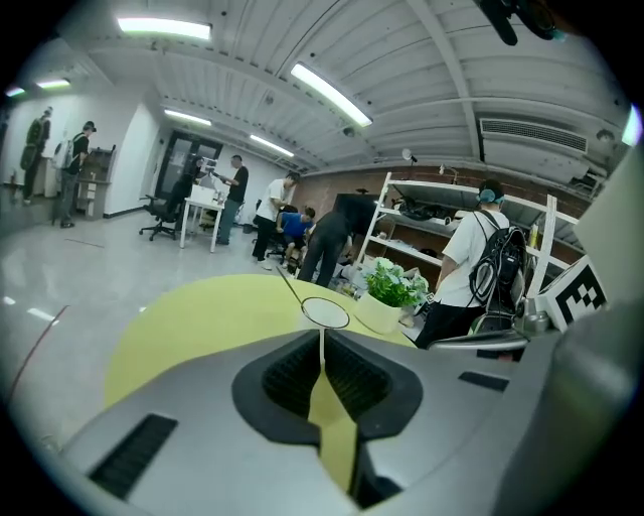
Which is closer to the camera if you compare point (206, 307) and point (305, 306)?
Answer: Should be point (305, 306).
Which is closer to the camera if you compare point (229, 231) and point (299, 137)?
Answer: Should be point (229, 231).
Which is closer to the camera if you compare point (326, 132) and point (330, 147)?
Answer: Should be point (326, 132).
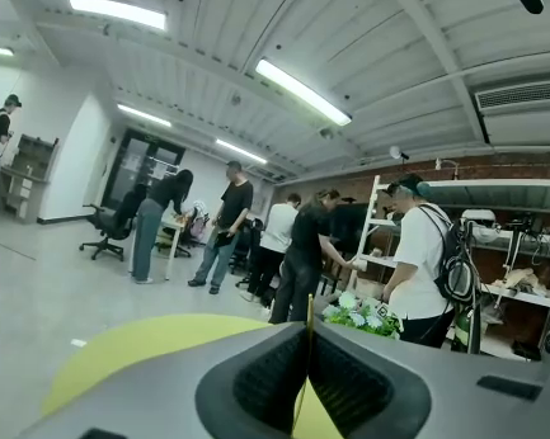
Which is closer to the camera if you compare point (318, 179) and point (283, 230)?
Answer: Should be point (283, 230).
